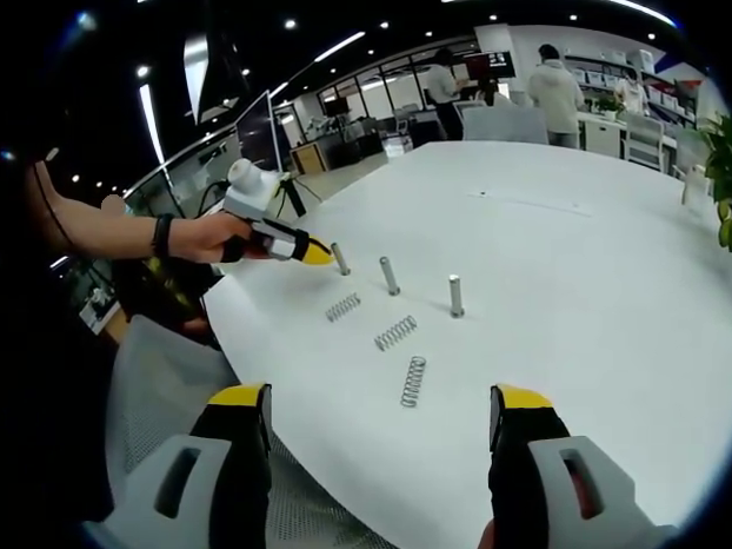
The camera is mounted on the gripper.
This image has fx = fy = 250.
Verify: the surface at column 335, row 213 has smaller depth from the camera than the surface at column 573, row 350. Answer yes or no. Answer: No.
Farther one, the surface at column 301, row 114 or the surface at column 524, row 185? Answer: That would be the surface at column 301, row 114.
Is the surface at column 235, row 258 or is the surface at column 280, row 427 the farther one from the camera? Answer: The more distant is the surface at column 235, row 258.
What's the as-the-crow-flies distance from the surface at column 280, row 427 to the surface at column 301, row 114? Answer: About 263.3in, straight-line.
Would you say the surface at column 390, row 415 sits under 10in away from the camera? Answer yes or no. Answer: Yes.
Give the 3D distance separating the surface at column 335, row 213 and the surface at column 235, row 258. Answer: roughly 14.6in
